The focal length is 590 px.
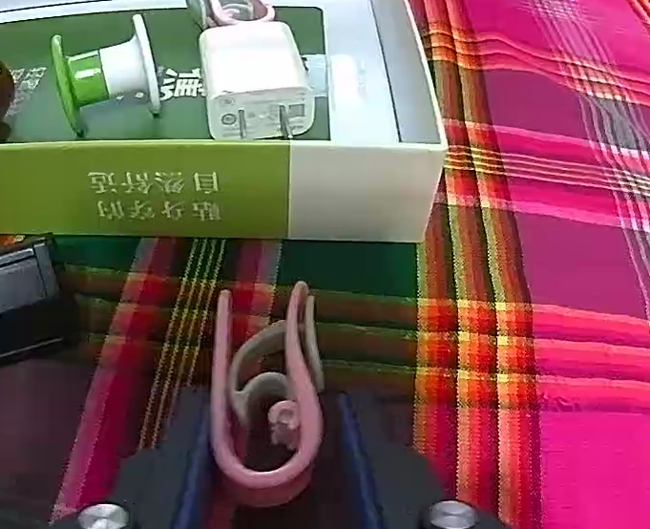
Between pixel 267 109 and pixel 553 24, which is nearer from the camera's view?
pixel 267 109

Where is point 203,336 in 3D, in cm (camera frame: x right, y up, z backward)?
(-2.9, -1.7, -13.9)

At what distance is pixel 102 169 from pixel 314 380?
71 millimetres

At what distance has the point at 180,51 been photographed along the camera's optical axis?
212mm

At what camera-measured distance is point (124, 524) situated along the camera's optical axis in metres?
0.073

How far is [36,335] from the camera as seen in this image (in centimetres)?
12.2

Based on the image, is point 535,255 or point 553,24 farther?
point 553,24

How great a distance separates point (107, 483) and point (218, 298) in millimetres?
54

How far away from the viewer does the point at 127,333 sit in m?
0.139

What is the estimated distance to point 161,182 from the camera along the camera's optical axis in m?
0.139

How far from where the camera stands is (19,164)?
5.14 inches

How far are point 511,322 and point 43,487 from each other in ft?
0.393

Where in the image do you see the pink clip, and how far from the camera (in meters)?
(264,410), 0.122 meters

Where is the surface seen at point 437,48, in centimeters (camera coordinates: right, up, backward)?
(4.7, 8.7, -22.3)

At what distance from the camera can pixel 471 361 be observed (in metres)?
0.139

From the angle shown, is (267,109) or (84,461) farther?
(267,109)

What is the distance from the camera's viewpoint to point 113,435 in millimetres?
122

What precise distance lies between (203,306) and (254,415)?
0.117 ft
